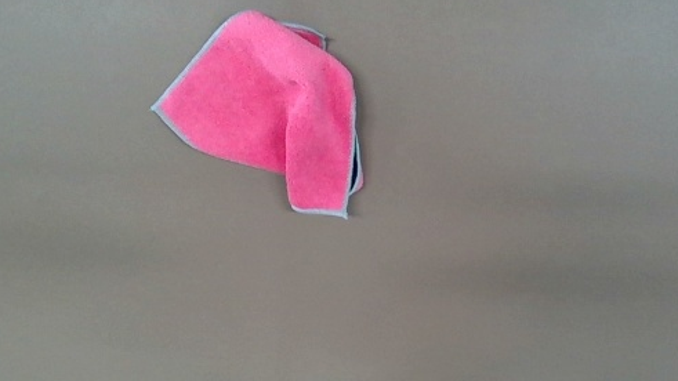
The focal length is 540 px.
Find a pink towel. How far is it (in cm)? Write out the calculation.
Location: (263, 98)
Opposite edges: (198, 54), (358, 152)
Span in pixels = √((358 - 198)² + (152 - 54)²) = 188 px
Real span ≈ 19.1 cm
Distance = focal length · real span / span in pixels = 540 · 19.1 / 188 = 54.9 cm
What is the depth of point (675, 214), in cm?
58.6
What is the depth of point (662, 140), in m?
0.561
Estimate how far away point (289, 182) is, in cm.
57.1
